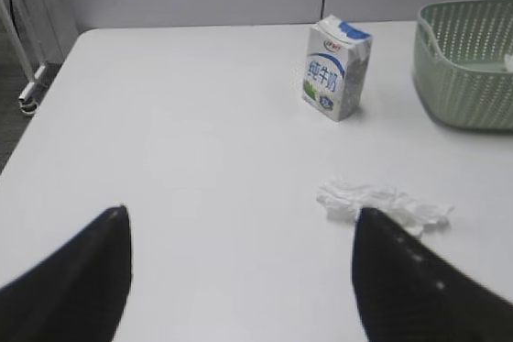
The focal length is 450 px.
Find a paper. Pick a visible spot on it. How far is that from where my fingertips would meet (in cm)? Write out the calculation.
Where the fingertips would meet: pixel (241, 242), depth ≈ 12.0 cm
Paper: pixel (342, 198), depth ≈ 43.6 cm
Ahead = object depth − fingertip depth = 43.6 − 12.0 = 31.6 cm
Right of the fingertips ≈ 10.3 cm
Down from the fingertips ≈ 4.2 cm
Distance = √(ahead² + right² + down²) = √(31.6² + 10.3² + 4.2²) = 33.5 cm
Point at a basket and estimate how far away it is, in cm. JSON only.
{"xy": [465, 86], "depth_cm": 47.1}
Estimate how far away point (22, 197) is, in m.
0.475
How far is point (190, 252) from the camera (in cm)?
41.7
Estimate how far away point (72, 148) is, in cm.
52.9
